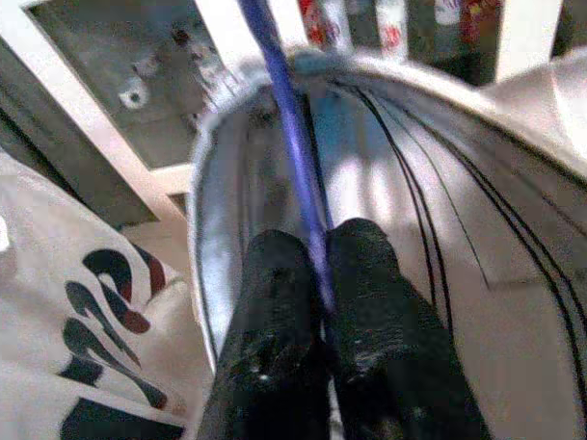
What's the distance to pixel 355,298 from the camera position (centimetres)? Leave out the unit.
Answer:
6.5
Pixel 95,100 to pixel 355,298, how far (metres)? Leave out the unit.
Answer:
0.900
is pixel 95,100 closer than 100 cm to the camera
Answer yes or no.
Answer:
Yes.
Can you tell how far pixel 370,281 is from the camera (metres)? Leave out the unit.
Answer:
0.067
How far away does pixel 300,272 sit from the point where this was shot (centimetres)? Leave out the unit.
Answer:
7.4
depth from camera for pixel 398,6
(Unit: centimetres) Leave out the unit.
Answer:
64.8
